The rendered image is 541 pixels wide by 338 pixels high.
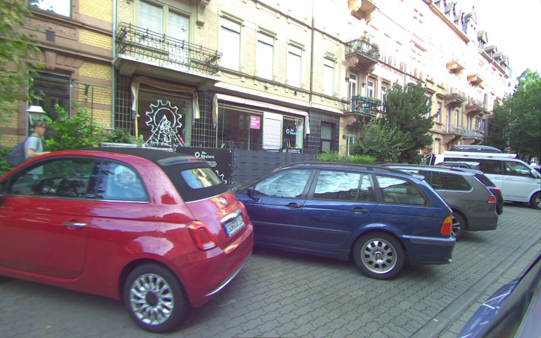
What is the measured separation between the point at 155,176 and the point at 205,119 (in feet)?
32.4

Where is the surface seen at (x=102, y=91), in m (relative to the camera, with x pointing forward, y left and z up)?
(9.75, 5.73, 2.50)

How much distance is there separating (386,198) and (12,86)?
8876 millimetres

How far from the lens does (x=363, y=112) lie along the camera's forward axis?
18.0 meters

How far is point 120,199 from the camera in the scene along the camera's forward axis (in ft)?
8.18

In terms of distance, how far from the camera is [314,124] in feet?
54.0

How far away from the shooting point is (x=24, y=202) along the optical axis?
2676 mm

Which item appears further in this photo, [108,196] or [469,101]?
[469,101]

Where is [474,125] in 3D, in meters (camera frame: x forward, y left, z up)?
(35.17, -26.03, 4.92)

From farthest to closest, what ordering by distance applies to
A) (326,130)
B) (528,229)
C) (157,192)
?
(326,130), (528,229), (157,192)

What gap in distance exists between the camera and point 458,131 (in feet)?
94.6

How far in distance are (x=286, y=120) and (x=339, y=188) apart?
1364 cm

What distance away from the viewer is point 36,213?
2628mm

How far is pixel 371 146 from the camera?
15.9m

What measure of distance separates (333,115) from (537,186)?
392 inches

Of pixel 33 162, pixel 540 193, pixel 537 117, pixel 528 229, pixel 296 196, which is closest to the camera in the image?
pixel 33 162

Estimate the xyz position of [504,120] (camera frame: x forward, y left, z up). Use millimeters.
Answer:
(36961, -31345, 5684)

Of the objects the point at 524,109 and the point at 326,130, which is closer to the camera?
the point at 326,130

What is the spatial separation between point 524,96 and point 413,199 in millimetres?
41216

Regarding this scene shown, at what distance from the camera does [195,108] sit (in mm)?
11610

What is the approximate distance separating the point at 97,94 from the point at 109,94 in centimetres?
36

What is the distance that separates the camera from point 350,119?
18.0 m

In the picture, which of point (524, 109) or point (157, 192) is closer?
point (157, 192)
